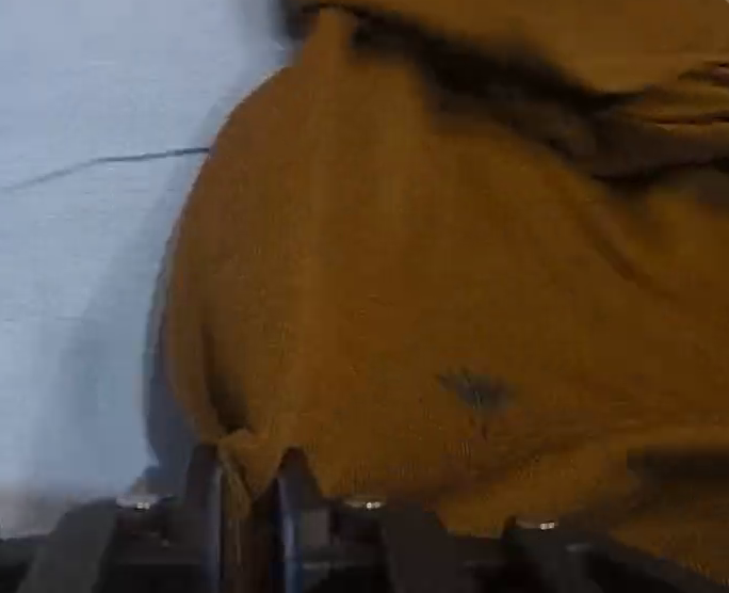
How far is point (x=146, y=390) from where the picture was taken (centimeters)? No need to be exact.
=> It's about 22 centimeters away.
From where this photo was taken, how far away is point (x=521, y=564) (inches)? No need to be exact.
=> 4 inches or so.
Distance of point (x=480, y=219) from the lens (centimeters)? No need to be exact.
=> I'd say 26 centimeters.
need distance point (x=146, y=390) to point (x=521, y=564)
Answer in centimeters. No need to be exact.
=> Estimated: 15 centimeters.
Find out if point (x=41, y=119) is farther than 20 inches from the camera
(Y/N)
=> N.
